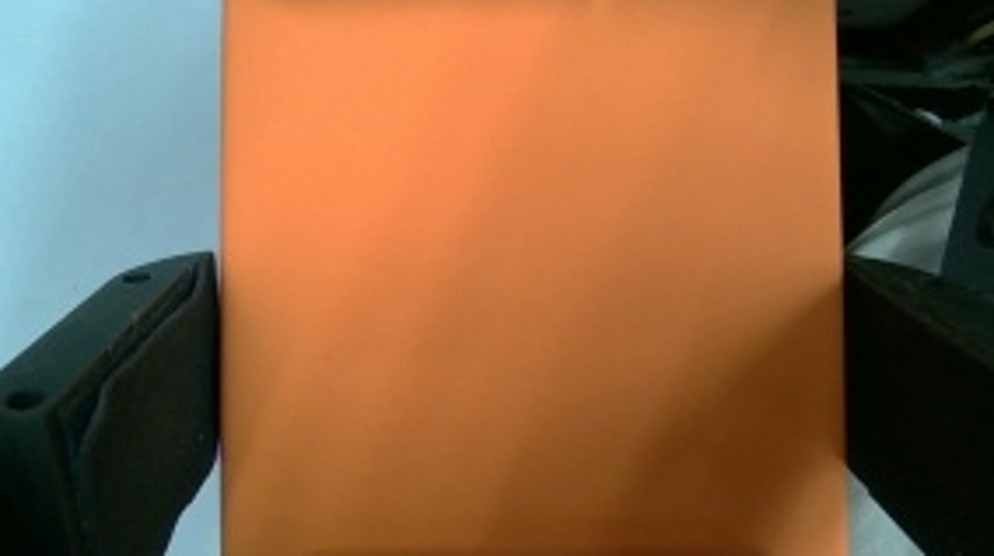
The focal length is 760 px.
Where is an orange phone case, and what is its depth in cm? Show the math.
Position in the image: (533, 236)
Endpoints: (229, 297), (838, 297)
Span in the image = 838 - 229 = 609 px
Real span ~ 6.9 cm
Depth = focal length * real span / span in the image = 760 * 6.9 / 609 = 8.6 cm
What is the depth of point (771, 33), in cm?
9.0
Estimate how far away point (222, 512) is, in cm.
8.9
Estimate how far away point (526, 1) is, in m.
0.090
